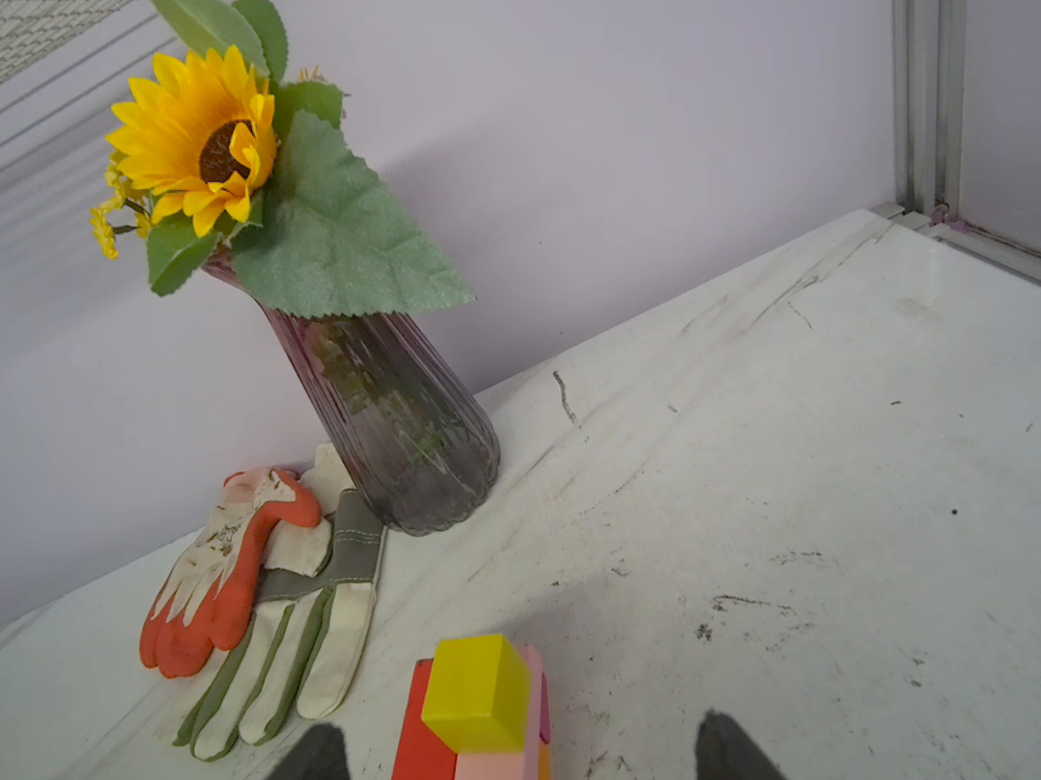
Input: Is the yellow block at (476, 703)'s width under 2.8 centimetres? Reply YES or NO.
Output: NO
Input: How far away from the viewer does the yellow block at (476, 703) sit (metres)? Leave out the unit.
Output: 0.199
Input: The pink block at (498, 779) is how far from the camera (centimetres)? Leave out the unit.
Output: 20.8
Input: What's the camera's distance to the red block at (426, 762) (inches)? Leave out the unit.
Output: 8.8
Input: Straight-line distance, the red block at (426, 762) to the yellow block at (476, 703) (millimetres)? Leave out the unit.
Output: 48
